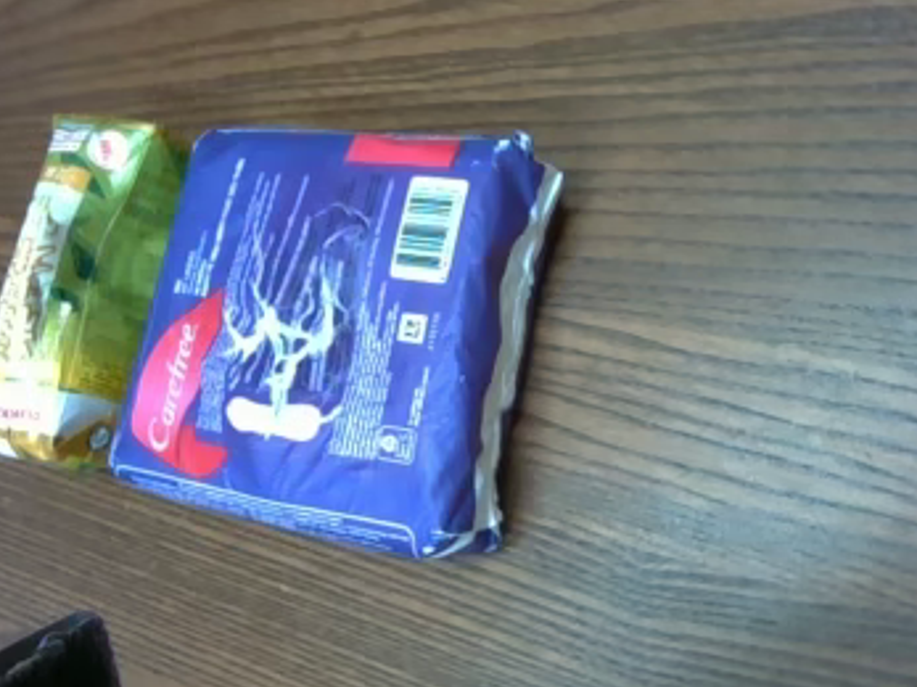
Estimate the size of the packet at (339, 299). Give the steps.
True size ≈ 12.5 cm
Edge pixels: (299, 530), (368, 135)
Size in the image = sqrt((368 - 299)^2 + (530 - 135)^2) = 401 px
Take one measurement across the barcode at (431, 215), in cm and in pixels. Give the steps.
True size ≈ 3.3 cm
Edge pixels: (417, 281), (440, 177)
Size in the image = sqrt((440 - 417)^2 + (281 - 177)^2) = 107 px
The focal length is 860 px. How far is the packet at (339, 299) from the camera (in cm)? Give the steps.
Distance = focal length * true size / size in the image = 860 * 12.5 / 401 = 26.8 cm
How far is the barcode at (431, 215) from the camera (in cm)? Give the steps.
Distance = focal length * true size / size in the image = 860 * 3.3 / 107 = 26.5 cm
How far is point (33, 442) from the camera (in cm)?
29.6
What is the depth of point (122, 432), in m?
0.28
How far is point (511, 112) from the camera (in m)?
0.32
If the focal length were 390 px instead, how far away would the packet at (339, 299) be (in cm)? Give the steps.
Distance = focal length * true size / size in the image = 390 * 12.5 / 401 = 12.2 cm
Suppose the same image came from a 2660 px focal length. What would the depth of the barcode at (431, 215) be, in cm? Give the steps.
Distance = focal length * true size / size in the image = 2660 * 3.3 / 107 = 82.0 cm
